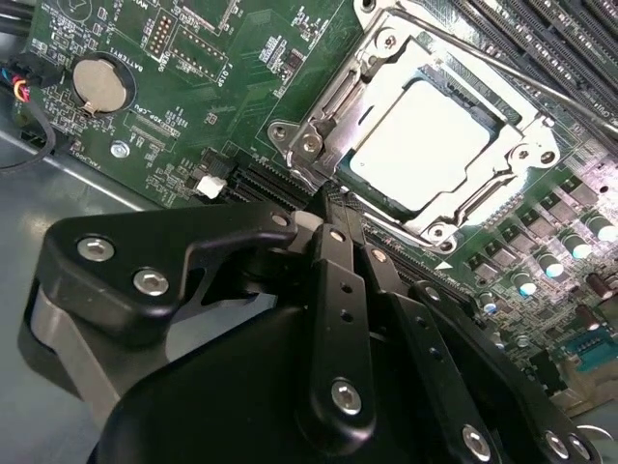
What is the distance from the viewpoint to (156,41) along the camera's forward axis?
0.139 meters

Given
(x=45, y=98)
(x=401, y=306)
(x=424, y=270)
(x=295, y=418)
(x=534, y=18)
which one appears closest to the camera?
(x=295, y=418)

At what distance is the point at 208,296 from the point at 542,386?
0.203 m

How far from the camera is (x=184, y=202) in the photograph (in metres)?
0.178

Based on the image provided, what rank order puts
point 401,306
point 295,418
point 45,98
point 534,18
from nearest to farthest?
point 295,418, point 401,306, point 534,18, point 45,98

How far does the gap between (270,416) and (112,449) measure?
23 mm

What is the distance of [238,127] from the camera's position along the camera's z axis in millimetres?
156

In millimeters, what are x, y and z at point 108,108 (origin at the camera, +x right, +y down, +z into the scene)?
(-78, -48, 149)

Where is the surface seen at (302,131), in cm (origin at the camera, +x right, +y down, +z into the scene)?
(-0.2, -3.8, 15.0)

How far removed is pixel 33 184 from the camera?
5.95 inches

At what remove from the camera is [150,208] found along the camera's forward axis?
17.7 cm

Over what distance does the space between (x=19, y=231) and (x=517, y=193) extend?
0.210 m

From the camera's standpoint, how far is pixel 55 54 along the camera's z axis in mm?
144

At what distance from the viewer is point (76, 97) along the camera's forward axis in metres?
0.149

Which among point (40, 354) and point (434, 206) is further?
point (434, 206)

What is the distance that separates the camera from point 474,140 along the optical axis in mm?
145

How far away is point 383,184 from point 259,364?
106 mm

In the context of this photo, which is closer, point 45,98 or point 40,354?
point 40,354

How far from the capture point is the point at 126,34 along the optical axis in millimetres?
138

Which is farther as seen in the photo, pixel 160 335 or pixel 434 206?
pixel 434 206

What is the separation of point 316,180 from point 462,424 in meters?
0.114

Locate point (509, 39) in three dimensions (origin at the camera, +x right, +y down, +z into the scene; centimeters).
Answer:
(6.9, -6.6, 13.0)

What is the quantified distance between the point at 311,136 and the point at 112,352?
107 millimetres
